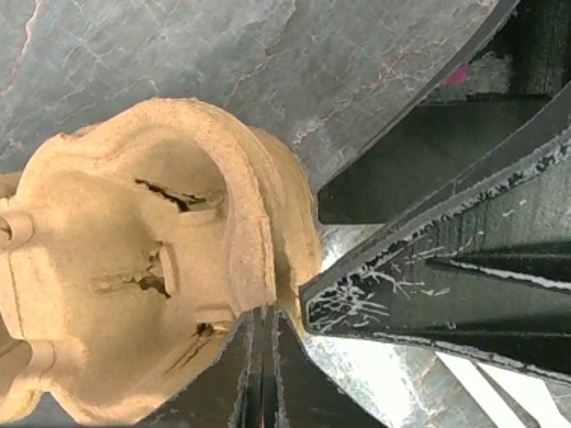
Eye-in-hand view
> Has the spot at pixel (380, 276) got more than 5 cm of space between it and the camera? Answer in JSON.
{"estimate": true}
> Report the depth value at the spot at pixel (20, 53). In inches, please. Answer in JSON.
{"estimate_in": 14.1}
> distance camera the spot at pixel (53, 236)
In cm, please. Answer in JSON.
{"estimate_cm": 21.3}
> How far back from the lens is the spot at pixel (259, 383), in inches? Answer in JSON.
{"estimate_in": 3.9}
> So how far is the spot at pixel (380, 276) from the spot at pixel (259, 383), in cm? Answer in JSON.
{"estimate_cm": 4.4}
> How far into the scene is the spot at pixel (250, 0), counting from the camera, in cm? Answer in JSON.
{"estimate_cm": 33.6}
